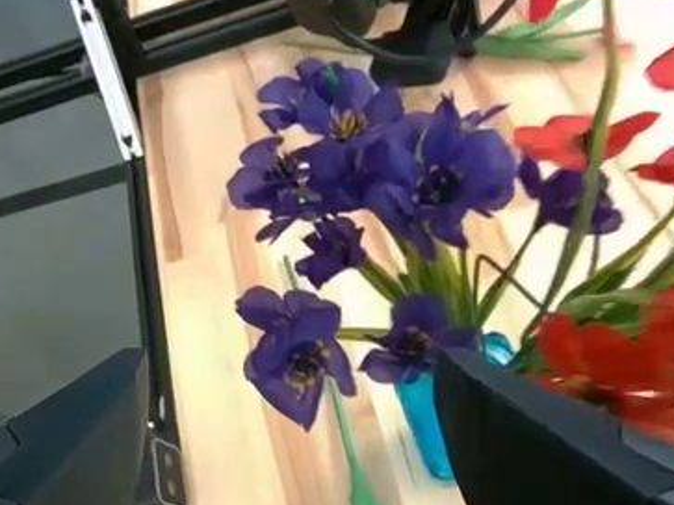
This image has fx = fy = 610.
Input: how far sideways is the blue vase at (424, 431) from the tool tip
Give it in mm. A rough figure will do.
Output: 84 right
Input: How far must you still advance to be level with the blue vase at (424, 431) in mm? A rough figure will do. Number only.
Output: 180
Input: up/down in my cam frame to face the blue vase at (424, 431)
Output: down
